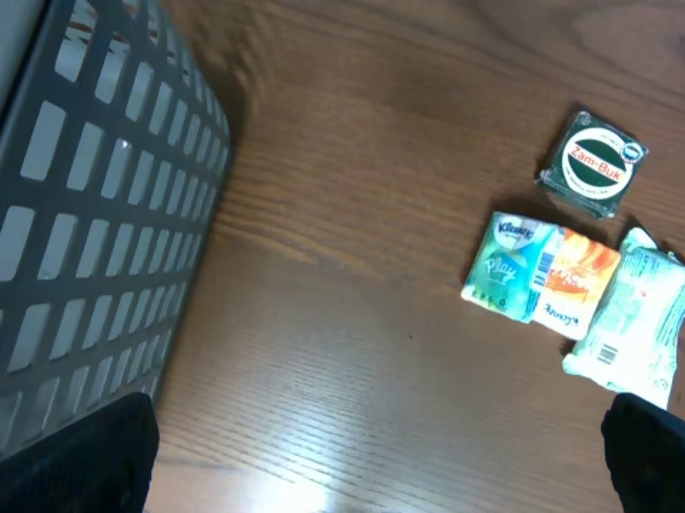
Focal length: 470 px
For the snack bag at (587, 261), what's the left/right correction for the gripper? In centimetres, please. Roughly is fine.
16 centimetres to the right
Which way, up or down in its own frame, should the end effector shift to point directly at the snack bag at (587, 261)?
Down
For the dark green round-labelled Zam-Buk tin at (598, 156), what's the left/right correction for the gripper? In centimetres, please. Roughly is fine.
17 centimetres to the right
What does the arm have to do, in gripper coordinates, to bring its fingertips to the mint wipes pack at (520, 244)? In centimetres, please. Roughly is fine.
11 centimetres to the right; 7 centimetres down; 24 centimetres forward
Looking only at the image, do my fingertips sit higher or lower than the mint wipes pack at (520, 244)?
Lower
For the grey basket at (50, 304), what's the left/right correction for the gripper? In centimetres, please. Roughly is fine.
13 centimetres to the left
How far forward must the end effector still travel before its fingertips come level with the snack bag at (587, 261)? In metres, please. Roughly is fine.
Roughly 0.24 metres
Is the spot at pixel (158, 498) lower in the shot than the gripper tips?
Yes
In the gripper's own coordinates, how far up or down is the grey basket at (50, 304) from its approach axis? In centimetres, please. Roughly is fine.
3 centimetres down
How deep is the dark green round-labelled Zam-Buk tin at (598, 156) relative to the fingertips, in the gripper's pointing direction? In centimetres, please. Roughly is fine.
Roughly 29 centimetres
